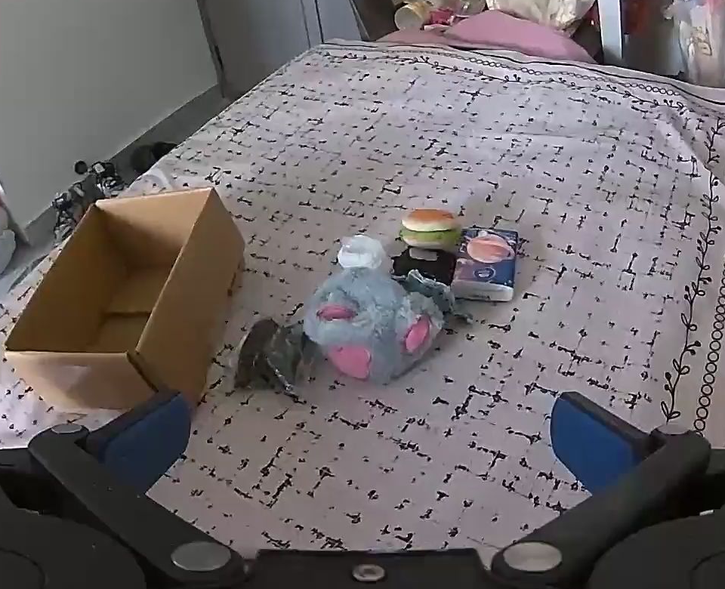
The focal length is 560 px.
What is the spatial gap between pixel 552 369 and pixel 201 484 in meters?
0.28

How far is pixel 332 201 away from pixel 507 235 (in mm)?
214

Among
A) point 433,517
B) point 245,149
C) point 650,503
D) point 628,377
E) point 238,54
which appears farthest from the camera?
point 238,54

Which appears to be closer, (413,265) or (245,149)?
(413,265)

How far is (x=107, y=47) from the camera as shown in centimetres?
151.6

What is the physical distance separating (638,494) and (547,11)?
1074mm

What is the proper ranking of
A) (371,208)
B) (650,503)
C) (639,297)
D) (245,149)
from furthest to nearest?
(245,149) → (371,208) → (639,297) → (650,503)

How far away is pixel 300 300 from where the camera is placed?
52.1 cm

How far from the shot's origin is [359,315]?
411 mm

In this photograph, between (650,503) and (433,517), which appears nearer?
(650,503)

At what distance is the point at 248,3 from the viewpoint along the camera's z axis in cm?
166.2

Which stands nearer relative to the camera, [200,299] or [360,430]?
[360,430]

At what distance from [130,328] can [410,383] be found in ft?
0.96

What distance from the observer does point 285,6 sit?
159.8 centimetres

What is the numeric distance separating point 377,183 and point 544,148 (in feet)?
0.66

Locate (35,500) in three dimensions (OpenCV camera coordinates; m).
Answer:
(-0.051, 0.033, 0.073)

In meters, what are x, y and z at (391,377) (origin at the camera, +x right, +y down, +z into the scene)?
(0.022, 0.063, 0.422)

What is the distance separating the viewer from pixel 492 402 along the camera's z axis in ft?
1.33

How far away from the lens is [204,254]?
479mm

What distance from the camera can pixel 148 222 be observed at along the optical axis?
0.55 metres

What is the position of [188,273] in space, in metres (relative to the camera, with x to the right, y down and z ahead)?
(-0.144, -0.016, 0.453)

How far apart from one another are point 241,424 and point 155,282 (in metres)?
0.22

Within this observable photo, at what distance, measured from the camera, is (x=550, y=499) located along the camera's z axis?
0.34 m
